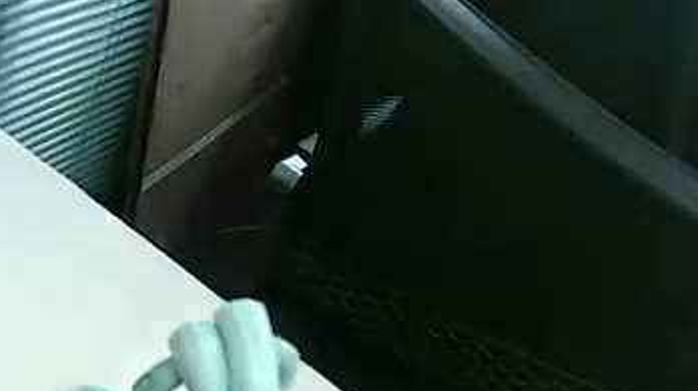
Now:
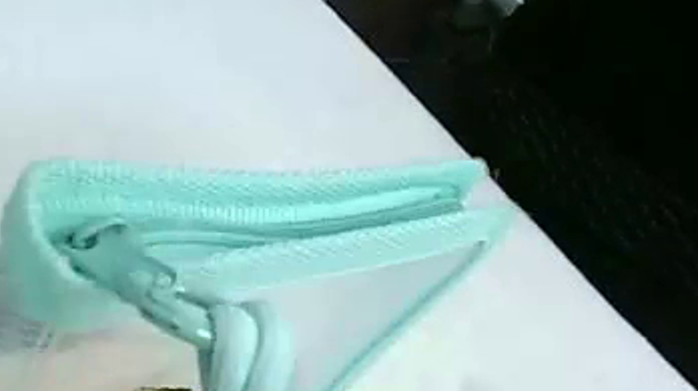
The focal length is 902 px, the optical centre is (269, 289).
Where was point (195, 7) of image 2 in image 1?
out of view
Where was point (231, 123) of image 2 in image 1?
[40, 330]
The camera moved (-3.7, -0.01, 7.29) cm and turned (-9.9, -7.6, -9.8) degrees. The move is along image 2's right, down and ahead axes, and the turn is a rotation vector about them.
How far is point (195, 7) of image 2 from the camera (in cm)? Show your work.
Match in image 1: out of view, so can't triangulate
Depth ~ 47.1 cm
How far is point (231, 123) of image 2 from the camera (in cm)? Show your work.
Match in image 1: (40, 330)
Lens distortion: small
With the camera's turn undone = (40, 330) rotated by (9.9, 7.6, 9.8) degrees = (172, 146)
Disparity in x = 172 - 231 = -59 px
Pixels from centre = 172 - 269 = -97 px
Depth = (focal length * move right - pixels from centre * move ahead) / disparity = (902 * (-3.7) - (-97) * 7.29) / (-59) = (-3337.4 - (-707.13)) / (-59) = -2630.27 / (-59) = 44.6 cm
